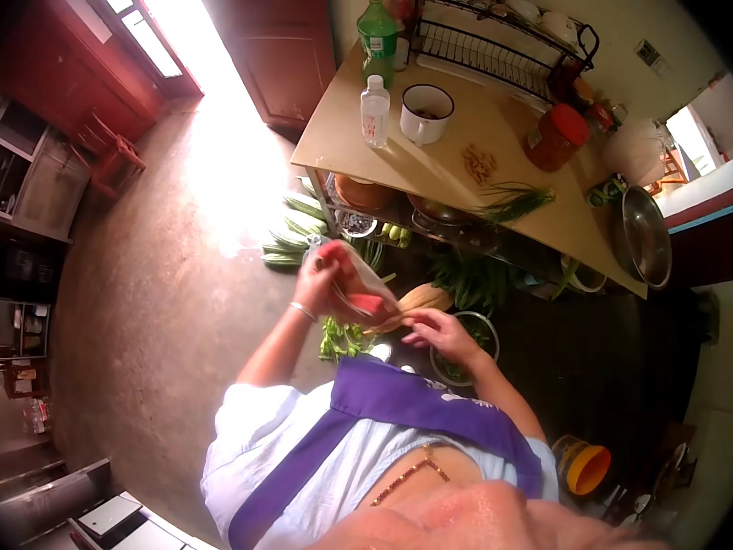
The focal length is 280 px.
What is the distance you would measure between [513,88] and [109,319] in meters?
2.630

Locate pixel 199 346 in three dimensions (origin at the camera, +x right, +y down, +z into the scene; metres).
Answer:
(-0.970, 0.407, 1.394)

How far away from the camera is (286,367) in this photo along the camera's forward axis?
0.455 meters

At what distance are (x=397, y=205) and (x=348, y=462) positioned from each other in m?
0.947

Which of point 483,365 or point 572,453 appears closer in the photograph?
point 483,365

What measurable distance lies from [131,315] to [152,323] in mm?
210

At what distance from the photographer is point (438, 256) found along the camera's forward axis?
132.7 centimetres

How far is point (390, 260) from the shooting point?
1485mm

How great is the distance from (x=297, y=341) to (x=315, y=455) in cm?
27.8

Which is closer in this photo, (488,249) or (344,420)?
(344,420)

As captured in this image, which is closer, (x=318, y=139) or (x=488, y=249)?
(x=318, y=139)

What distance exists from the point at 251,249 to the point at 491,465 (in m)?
1.495

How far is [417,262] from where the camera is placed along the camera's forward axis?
1.584 m

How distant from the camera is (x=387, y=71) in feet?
2.159

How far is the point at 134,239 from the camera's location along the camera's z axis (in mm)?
1462

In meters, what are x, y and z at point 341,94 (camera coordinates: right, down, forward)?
(-0.070, -0.534, 0.708)

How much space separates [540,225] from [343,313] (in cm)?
57.4

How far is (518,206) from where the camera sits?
66.8 centimetres

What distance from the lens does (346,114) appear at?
69.8 cm

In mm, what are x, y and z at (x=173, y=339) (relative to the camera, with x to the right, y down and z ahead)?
(-1156, 373, 1372)

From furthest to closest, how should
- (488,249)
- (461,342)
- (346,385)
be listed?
(488,249)
(461,342)
(346,385)

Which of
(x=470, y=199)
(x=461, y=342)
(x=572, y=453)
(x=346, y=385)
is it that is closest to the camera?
(x=346, y=385)

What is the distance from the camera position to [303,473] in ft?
0.614
